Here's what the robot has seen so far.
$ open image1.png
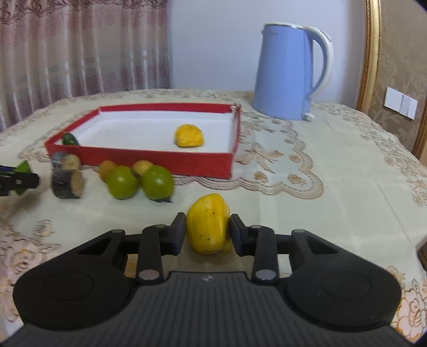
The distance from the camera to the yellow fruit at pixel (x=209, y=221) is 129 mm.
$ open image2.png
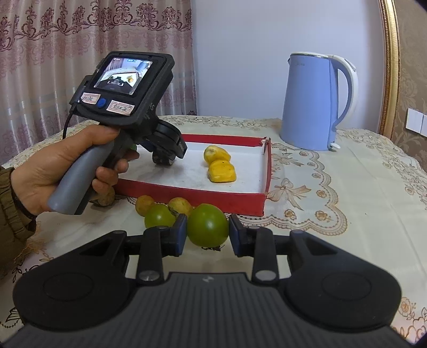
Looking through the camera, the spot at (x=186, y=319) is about 40 mm away.
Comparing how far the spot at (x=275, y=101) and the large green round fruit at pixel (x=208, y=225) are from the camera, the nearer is the large green round fruit at pixel (x=208, y=225).
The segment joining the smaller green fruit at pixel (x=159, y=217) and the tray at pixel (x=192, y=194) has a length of 53 mm.
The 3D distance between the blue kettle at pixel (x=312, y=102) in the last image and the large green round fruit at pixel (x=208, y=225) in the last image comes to 399 mm.
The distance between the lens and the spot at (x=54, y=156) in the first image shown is 220 mm.
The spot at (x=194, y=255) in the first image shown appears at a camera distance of 147 mm.
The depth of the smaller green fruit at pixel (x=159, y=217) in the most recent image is 206 mm.
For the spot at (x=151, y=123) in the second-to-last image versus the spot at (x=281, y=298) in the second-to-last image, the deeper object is the spot at (x=151, y=123) in the second-to-last image.
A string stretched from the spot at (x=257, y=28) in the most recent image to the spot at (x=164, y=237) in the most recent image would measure 1284 mm.
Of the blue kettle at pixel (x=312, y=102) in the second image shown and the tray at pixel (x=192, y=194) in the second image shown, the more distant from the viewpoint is the blue kettle.
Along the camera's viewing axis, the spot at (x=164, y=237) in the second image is 92 mm out.
